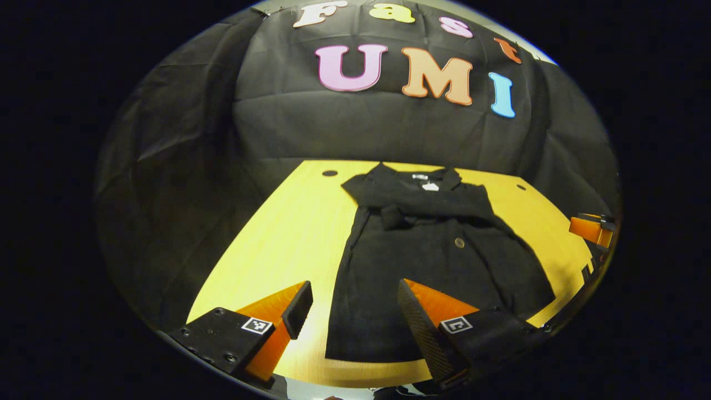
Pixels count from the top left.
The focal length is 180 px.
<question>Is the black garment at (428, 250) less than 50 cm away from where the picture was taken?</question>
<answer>Yes.</answer>
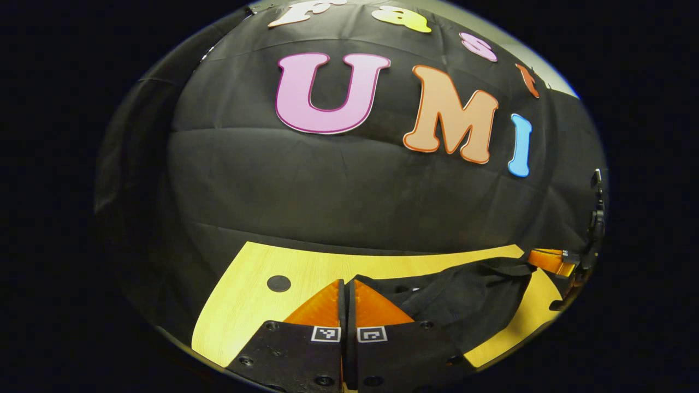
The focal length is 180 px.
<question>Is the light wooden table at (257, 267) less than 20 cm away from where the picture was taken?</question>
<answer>No.</answer>
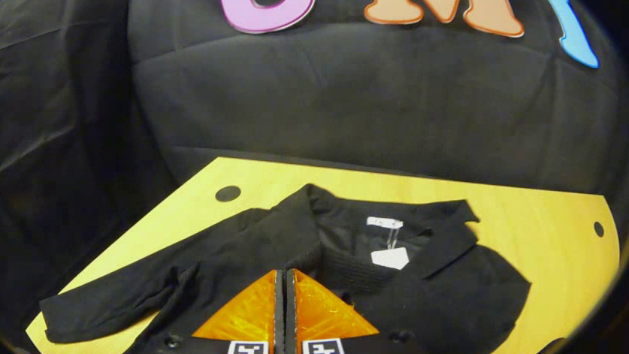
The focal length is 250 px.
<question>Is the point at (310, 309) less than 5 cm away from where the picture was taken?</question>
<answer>No.</answer>
